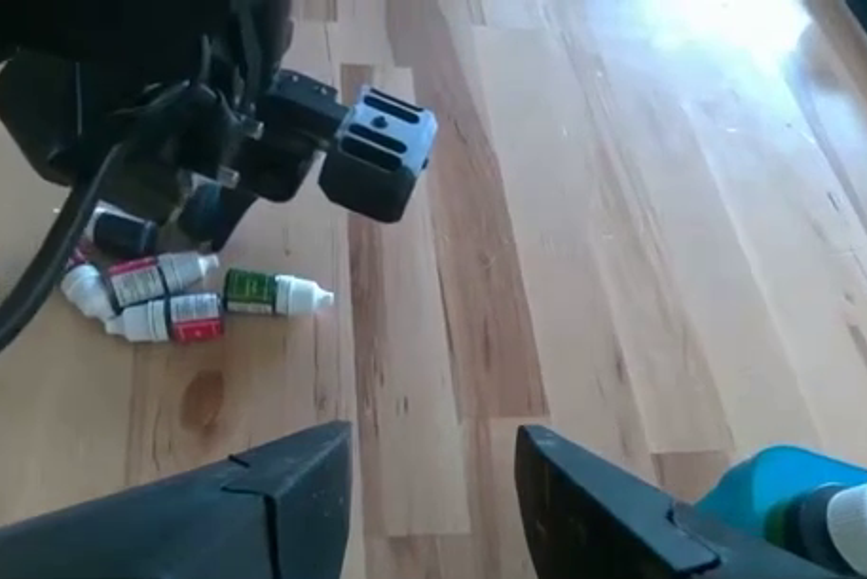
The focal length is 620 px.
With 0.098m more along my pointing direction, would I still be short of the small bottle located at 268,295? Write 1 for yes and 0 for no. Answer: 1
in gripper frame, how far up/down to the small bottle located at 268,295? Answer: 0.022m down
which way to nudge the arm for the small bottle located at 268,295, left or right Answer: Left
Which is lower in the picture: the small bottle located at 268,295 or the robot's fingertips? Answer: The robot's fingertips
